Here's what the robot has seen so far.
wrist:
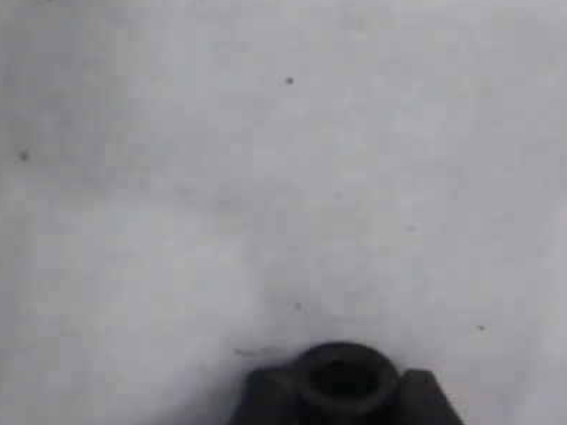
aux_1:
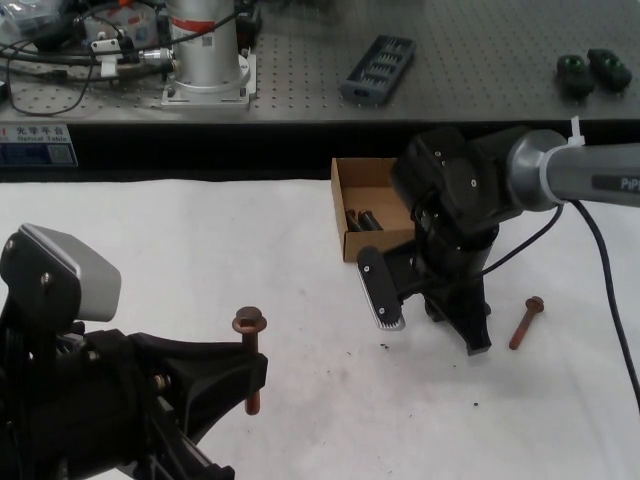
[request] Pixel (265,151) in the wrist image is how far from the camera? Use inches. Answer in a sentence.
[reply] Relative to the camera, pixel (265,151) in the wrist image sits at a depth of 4.0 inches.
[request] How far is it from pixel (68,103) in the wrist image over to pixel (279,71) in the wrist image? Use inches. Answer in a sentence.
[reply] Going straight from pixel (68,103) in the wrist image to pixel (279,71) in the wrist image covers 1.1 inches.
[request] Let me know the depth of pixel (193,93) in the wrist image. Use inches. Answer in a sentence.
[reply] Looking through the camera, pixel (193,93) in the wrist image is about 3.8 inches away.
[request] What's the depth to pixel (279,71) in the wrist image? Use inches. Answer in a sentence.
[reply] The image puts pixel (279,71) in the wrist image at a depth of 3.8 inches.
